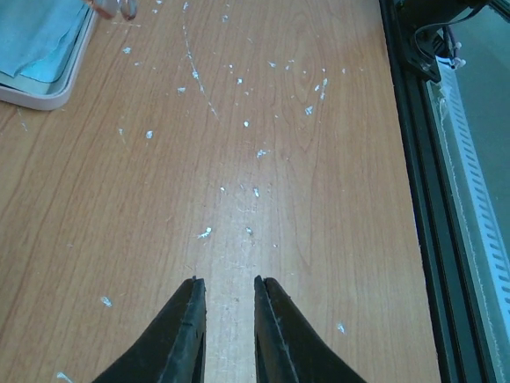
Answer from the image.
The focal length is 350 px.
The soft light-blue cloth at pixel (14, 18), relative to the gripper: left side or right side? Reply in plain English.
To grasp the soft light-blue cloth at pixel (14, 18), the jaws have to slide left.
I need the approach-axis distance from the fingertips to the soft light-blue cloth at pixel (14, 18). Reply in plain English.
The axial distance from the jaws to the soft light-blue cloth at pixel (14, 18) is 14.9 cm.
